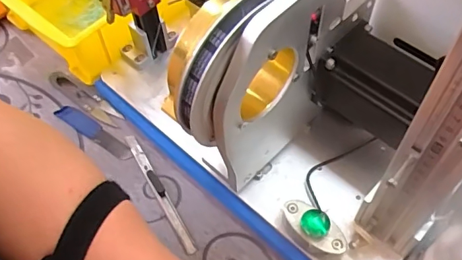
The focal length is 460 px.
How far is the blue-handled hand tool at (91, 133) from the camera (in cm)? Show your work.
Edges: (60, 108), (131, 157)
Physical span across the view ≈ 9.2 cm
Span in the image = √((131 − 60)² + (157 − 108)²) = 86 px
Distance from the camera = focal length × physical span / span in the image = 460 × 9.2 / 86 = 49.2 cm
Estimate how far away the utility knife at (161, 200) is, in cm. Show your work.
Edges: (128, 135), (193, 254)
Physical span across the view ≈ 13.2 cm
Span in the image = √((193 − 128)² + (254 − 135)²) = 136 px
Distance from the camera = focal length × physical span / span in the image = 460 × 13.2 / 136 = 44.6 cm
